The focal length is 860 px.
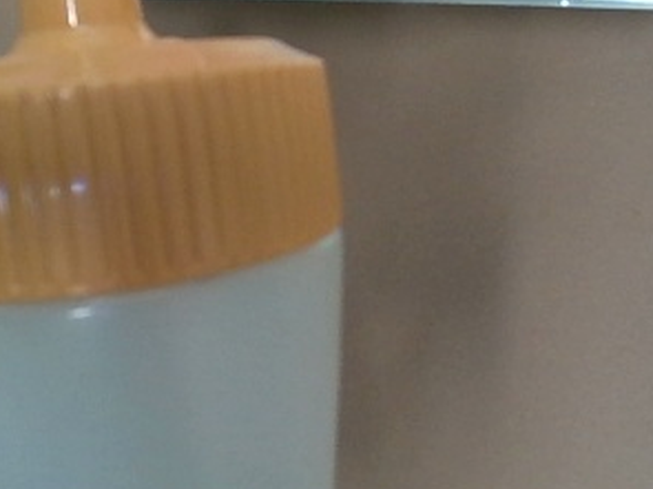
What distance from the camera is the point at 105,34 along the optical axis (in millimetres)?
85

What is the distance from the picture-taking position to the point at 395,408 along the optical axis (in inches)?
11.73

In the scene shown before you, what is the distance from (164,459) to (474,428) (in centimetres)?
22.3

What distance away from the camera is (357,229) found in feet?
0.901

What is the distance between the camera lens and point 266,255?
0.272 ft

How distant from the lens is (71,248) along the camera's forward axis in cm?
7.4

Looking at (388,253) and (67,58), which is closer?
(67,58)

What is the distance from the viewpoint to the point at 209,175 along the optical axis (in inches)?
3.05

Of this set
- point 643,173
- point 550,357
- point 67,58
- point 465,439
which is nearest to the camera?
point 67,58

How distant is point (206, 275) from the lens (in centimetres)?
7.9

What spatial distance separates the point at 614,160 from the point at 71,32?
0.191m

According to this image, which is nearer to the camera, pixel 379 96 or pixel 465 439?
pixel 379 96

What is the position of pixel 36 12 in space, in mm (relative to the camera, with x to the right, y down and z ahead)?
(-30, -24, 85)

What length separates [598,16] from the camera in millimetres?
230

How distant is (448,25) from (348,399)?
13.3cm

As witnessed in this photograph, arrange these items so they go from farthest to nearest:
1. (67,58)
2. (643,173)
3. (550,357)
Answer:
(550,357), (643,173), (67,58)

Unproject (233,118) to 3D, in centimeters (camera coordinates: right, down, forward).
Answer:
(-0.9, -1.2, 7.9)

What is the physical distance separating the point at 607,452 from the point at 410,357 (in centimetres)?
7.0

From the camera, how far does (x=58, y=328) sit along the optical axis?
0.252 feet

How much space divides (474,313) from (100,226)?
0.213m

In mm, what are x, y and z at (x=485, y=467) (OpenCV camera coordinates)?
(54, 77, 297)

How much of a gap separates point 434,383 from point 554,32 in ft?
0.395

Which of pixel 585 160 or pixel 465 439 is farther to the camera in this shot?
pixel 465 439
